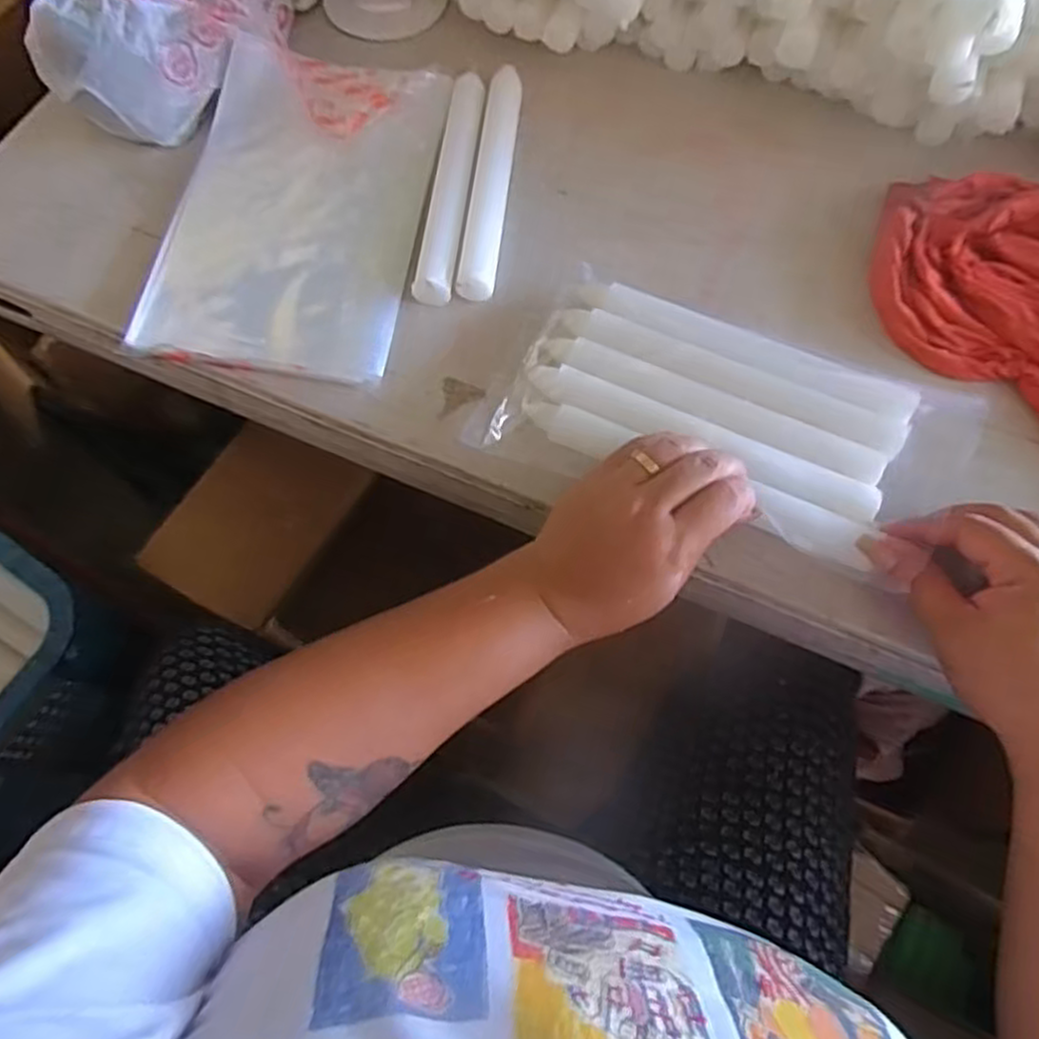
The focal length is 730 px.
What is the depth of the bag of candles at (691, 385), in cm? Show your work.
Endpoints: (524, 337), (954, 484)
Real size ≈ 25.1 cm
Apparent size = √((954 - 524)² + (484 - 337)²) = 454 px
Distance from the camera = focal length × real size / apparent size = 730 × 25.1 / 454 = 40.4 cm
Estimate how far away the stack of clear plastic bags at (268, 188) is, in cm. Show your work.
Endpoints: (320, 60), (246, 368)
Real size ≈ 20.4 cm
Apparent size = √((320 - 246)² + (368 - 60)²) = 317 px
Distance from the camera = focal length × real size / apparent size = 730 × 20.4 / 317 = 47.0 cm
